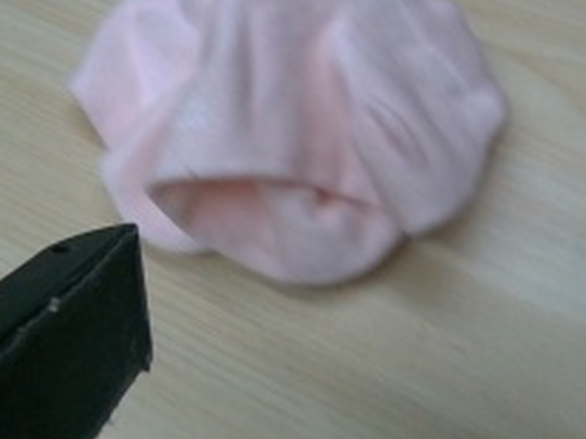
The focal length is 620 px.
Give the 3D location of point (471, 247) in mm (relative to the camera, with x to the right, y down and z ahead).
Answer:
(44, 7, 148)

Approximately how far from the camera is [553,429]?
0.127m

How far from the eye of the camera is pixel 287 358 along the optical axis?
147 millimetres

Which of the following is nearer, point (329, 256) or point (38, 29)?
point (329, 256)

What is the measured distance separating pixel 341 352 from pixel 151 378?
45mm

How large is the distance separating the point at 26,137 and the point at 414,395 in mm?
134

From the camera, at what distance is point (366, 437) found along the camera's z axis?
0.135 metres

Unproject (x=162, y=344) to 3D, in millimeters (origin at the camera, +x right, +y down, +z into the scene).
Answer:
(-30, 30, 155)

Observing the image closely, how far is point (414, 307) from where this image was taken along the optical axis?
5.72 inches

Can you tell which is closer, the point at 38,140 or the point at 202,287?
the point at 202,287

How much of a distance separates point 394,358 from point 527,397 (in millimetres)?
31

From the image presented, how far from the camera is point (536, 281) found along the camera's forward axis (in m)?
0.141

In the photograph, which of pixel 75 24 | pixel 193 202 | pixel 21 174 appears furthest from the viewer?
pixel 75 24

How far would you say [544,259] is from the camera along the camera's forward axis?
0.143m

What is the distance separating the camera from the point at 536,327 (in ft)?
0.447

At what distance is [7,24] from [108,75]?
0.057 meters

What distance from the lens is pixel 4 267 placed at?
0.174 m
